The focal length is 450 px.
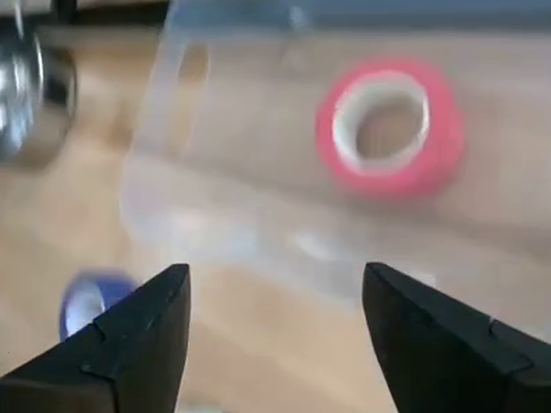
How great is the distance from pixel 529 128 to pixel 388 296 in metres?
0.142

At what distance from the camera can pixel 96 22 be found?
14.39 inches

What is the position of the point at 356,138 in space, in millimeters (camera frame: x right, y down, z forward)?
(38, -33, 218)

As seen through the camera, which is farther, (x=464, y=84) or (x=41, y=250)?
(x=41, y=250)

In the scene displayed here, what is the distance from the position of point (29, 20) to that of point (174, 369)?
0.442 m

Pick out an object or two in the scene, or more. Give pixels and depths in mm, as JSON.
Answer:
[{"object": "pink tape roll", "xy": [388, 127], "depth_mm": 211}]

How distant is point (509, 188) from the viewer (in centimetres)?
19.6

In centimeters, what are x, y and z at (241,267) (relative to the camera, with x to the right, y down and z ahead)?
(-2.0, 3.6, 26.2)

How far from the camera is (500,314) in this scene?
190mm

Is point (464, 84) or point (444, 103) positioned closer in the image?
point (444, 103)

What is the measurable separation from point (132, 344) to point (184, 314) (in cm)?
2.9

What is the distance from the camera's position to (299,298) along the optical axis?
239 millimetres

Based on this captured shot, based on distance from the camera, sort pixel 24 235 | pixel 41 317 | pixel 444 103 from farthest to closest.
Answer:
1. pixel 24 235
2. pixel 41 317
3. pixel 444 103

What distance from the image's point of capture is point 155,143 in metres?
0.318

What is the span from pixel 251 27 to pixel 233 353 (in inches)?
7.41

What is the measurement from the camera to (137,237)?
312 millimetres

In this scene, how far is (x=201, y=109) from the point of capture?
29.8cm

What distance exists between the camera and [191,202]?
29.1 centimetres
